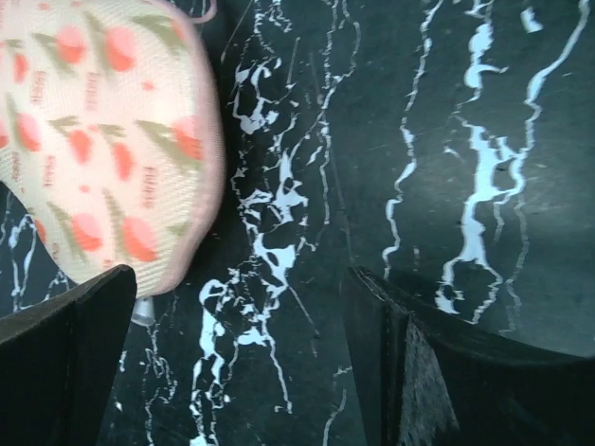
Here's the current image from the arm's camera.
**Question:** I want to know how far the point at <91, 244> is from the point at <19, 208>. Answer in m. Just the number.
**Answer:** 0.157

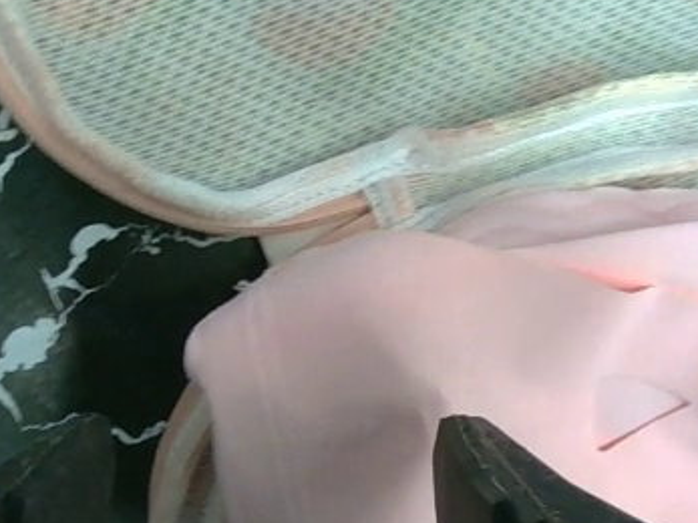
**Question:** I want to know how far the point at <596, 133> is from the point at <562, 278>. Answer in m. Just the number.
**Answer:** 0.031

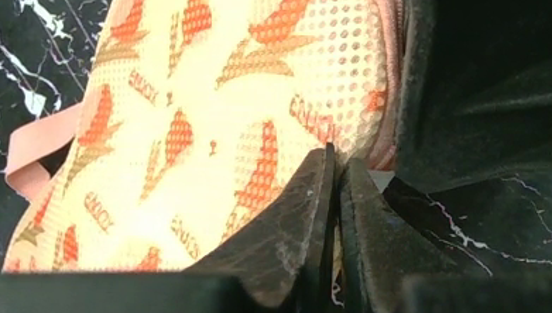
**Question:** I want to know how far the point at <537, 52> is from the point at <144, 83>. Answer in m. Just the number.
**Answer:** 0.144

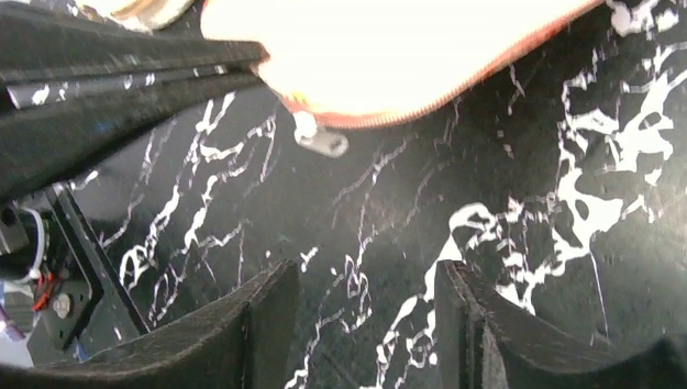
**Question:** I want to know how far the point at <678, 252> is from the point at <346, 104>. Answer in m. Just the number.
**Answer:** 0.137

